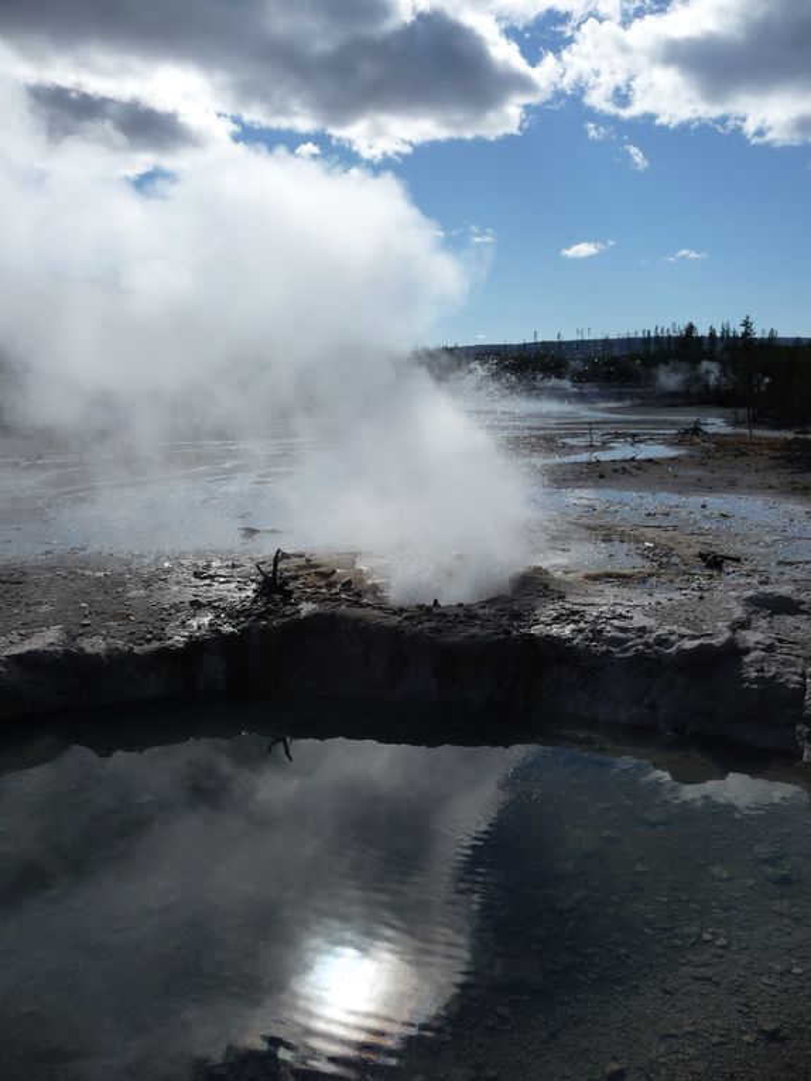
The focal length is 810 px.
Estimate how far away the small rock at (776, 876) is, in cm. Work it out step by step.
Endpoints: (764, 875), (793, 878)
Real size ~ 14.5 cm
Apparent size = sqrt((793 - 764)**2 + (878 - 875)**2) = 29 px
Distance = focal length * real size / apparent size = 810 * 14.5 / 29 = 405.0 cm
